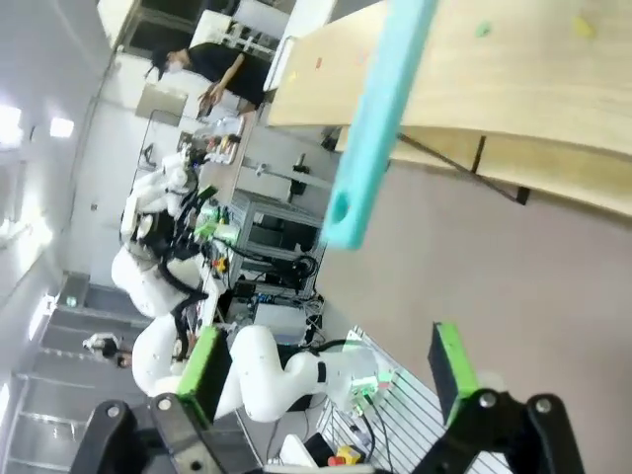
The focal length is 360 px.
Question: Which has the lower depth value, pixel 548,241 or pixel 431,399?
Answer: pixel 548,241

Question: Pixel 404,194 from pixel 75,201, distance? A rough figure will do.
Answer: 582 centimetres

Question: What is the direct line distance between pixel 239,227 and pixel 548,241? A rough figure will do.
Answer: 195 centimetres

